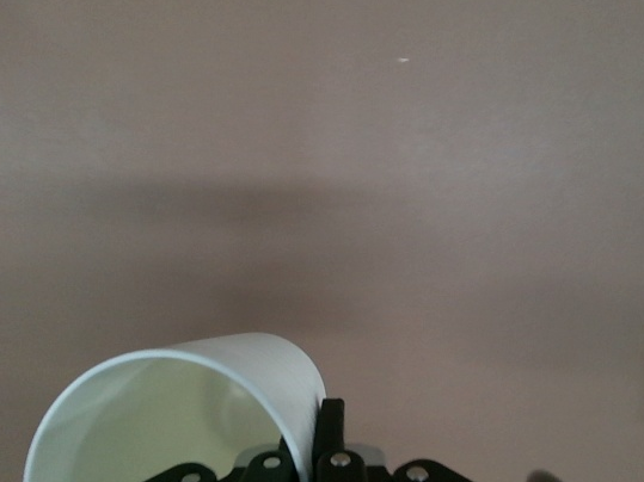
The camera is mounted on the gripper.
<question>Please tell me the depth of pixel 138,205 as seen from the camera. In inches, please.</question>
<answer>14.2 in</answer>
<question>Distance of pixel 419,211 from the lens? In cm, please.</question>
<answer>34.0 cm</answer>
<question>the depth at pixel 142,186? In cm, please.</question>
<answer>35.9 cm</answer>
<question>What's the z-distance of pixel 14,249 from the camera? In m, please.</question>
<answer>0.376 m</answer>
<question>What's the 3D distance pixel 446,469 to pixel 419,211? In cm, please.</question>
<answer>24.7 cm</answer>
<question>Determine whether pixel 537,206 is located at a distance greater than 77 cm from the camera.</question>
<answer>no</answer>
